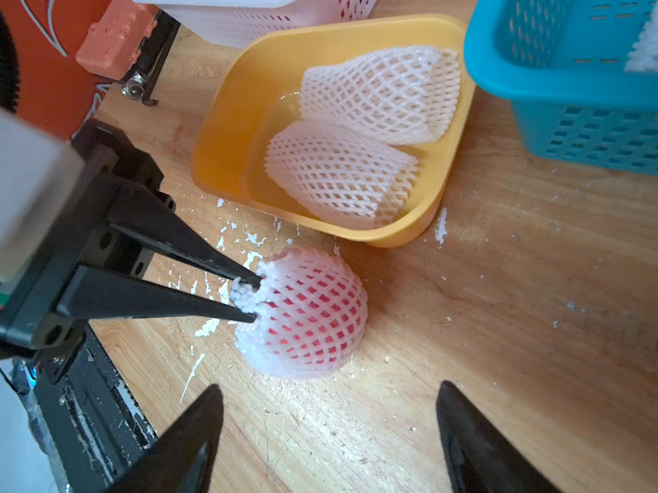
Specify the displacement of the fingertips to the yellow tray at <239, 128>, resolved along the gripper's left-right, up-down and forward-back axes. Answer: 106mm to the left / 54mm up / 267mm forward
